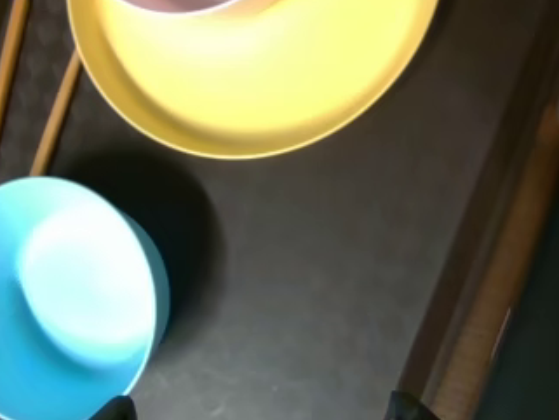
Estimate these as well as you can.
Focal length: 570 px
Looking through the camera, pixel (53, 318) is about 30.3 cm away.
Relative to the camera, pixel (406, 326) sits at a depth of 27.1 cm.
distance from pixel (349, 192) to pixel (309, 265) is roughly 4.1 cm
